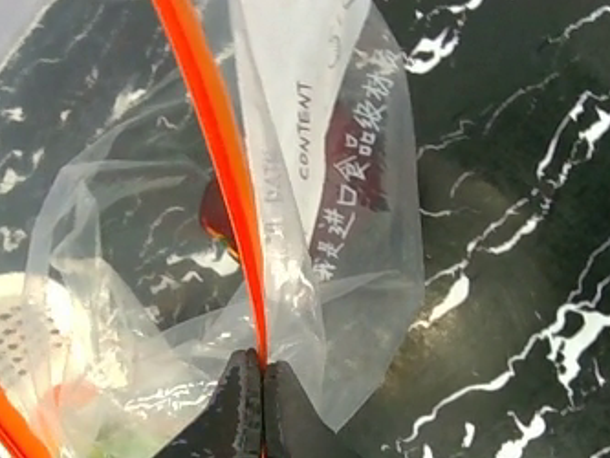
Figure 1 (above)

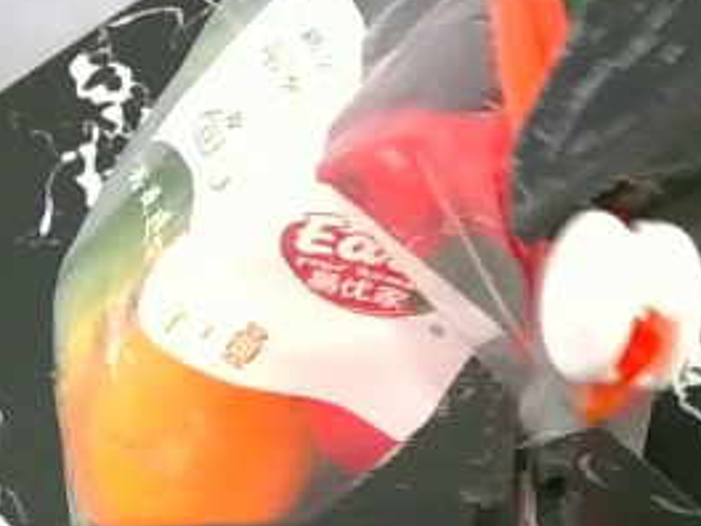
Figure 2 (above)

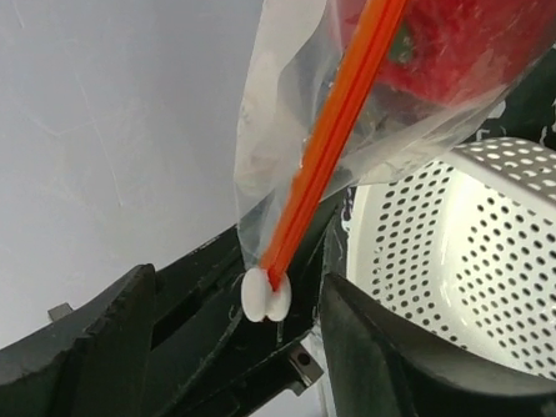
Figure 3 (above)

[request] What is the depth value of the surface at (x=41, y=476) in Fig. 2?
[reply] About 41 cm from the camera.
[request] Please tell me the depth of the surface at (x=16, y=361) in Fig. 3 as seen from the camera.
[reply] About 8 cm.
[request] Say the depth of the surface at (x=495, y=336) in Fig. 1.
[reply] The camera is 34 cm from the surface at (x=495, y=336) in Fig. 1.
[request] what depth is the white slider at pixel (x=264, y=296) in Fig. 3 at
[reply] Maybe 17 cm.
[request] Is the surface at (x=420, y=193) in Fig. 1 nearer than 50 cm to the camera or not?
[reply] Yes.
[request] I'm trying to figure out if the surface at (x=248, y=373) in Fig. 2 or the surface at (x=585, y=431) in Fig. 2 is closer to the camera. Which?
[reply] That would be the surface at (x=585, y=431) in Fig. 2.
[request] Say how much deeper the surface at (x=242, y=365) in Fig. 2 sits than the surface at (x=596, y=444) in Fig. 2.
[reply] It's 6 cm deeper.
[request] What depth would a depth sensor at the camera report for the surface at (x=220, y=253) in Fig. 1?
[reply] Roughly 41 cm from the viewpoint.
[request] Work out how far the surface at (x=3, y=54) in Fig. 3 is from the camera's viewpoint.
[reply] It's roughly 44 cm from the lens.
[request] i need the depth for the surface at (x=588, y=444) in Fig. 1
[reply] About 31 cm from the camera.
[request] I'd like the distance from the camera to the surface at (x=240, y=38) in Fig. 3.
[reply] About 56 cm from the camera.
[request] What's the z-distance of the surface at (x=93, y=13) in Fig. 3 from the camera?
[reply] The camera is 47 cm from the surface at (x=93, y=13) in Fig. 3.
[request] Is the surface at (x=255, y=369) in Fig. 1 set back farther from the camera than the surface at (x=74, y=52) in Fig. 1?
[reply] No.
